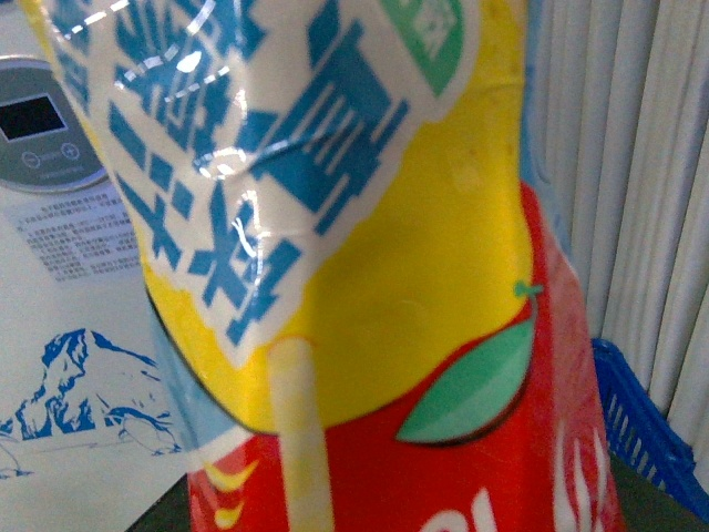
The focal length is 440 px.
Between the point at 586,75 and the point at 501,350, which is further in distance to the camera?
the point at 586,75

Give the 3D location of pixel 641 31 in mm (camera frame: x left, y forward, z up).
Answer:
(-233, 355, 195)

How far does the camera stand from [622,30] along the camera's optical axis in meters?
0.37

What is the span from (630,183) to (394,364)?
0.45 metres

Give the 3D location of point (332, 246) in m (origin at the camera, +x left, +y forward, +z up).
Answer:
(0.003, 0.060, 0.003)

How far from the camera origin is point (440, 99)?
0.06 m

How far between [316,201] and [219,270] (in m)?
0.02

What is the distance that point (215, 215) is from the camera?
0.06m

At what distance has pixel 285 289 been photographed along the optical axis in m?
0.06

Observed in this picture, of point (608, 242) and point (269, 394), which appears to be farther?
point (608, 242)

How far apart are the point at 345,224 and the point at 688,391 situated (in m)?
0.49

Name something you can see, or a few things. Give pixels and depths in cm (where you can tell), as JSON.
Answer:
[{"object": "drink", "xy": [366, 278], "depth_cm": 6.2}, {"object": "blue crate", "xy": [643, 426]}]

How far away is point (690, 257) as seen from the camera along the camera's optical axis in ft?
1.21

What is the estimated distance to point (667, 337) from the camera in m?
0.42

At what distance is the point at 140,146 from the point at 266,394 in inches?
1.64

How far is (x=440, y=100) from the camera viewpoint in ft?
0.21

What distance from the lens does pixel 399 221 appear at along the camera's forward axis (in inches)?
2.49

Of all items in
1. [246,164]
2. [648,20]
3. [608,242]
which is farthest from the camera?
[608,242]
